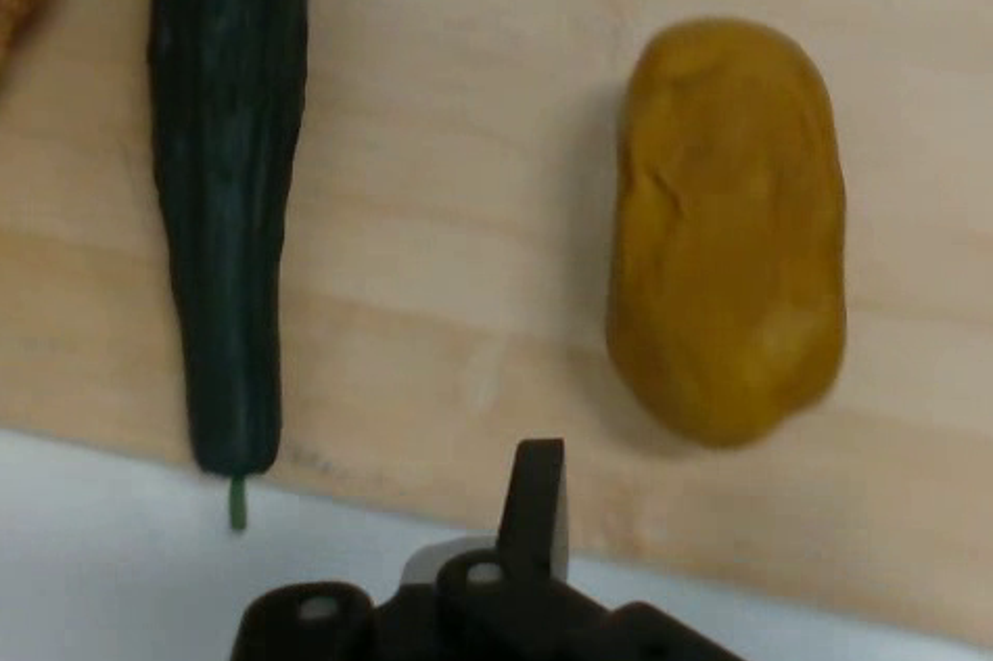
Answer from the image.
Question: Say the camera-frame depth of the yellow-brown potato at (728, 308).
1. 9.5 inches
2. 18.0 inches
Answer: 1

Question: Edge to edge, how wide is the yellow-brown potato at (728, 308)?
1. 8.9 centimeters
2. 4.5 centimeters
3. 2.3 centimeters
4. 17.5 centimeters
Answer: 2

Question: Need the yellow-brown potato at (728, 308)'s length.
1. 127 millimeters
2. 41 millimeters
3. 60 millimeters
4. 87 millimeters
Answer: 4

